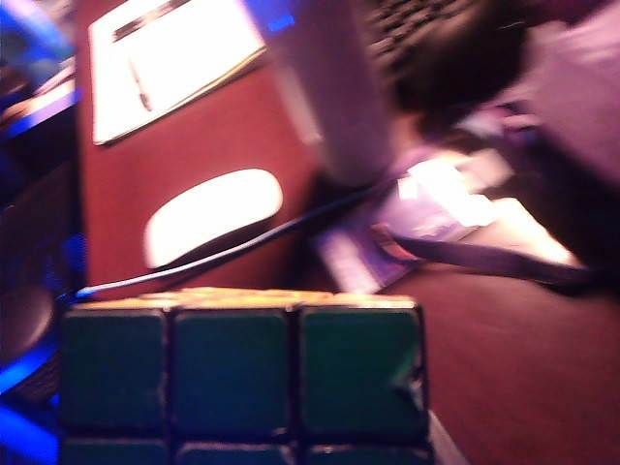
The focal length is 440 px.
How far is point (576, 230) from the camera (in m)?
0.249
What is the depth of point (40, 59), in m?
0.901
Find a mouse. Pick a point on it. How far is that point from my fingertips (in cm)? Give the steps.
Where the fingertips would meet: at (274, 402), depth ~ 9.6 cm
Mouse: at (218, 213), depth ~ 34.3 cm
Ahead = object depth - fingertip depth = 34.3 - 9.6 = 24.7 cm
Right of the fingertips ~ -6.7 cm
Down from the fingertips ~ -5.1 cm
Distance = sqrt(ahead**2 + right**2 + down**2) = sqrt(24.7**2 + (-6.7)**2 + (-5.1)**2) = 26.1 cm
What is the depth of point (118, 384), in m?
0.074
